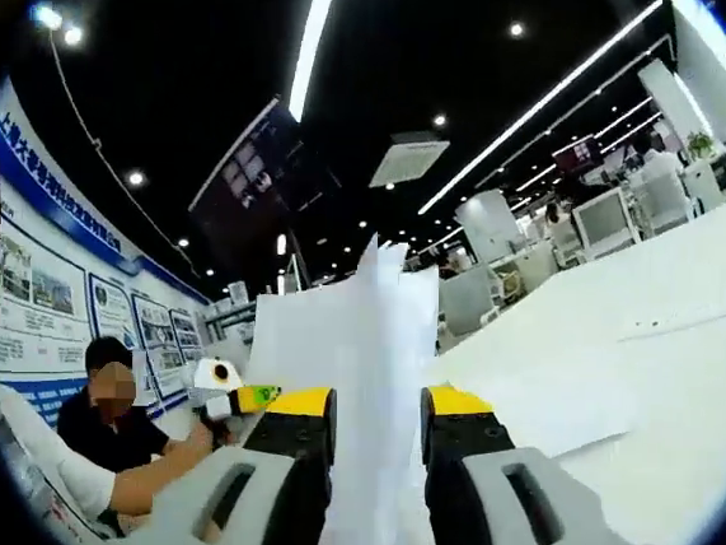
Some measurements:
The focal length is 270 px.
point <190, 321> depth value: 11.7 feet
point <560, 150> ↔ point <190, 321> distance: 17.7 feet
farther item, point <188, 332> vs point <164, 306>: Point <188, 332>
larger camera distance point <560, 150> or point <490, 200>: Point <490, 200>
